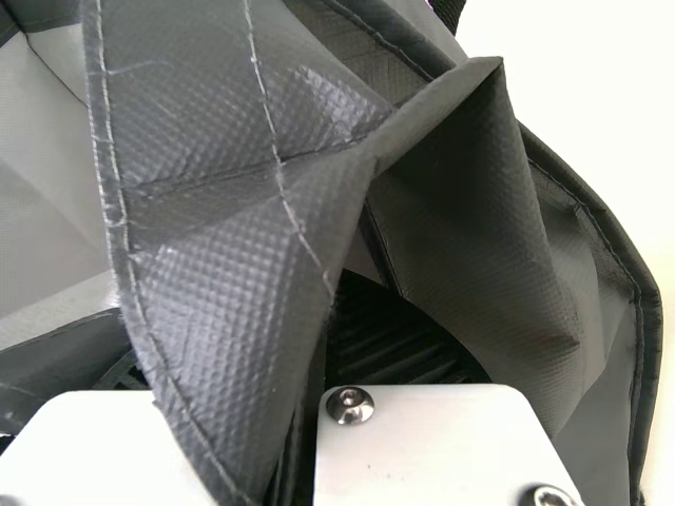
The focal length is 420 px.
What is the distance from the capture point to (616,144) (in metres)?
0.396

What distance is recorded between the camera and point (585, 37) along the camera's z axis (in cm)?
34.3

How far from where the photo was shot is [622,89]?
35.6cm

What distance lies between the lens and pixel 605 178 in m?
0.385

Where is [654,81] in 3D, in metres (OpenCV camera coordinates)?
(0.256, -0.138, 0.332)

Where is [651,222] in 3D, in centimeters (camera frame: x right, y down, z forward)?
(26.1, -2.5, 34.2)

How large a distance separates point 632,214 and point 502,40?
0.674 feet

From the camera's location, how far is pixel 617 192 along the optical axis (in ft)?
1.219

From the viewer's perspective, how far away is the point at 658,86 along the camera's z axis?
0.332 metres

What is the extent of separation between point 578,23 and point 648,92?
8.2 cm

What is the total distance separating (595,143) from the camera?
1.345 feet

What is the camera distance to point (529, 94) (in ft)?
1.423

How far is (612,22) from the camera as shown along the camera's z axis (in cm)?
31.5

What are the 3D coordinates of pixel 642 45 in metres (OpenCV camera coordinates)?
(0.235, -0.159, 0.316)

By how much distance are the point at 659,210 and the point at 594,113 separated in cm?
11.5
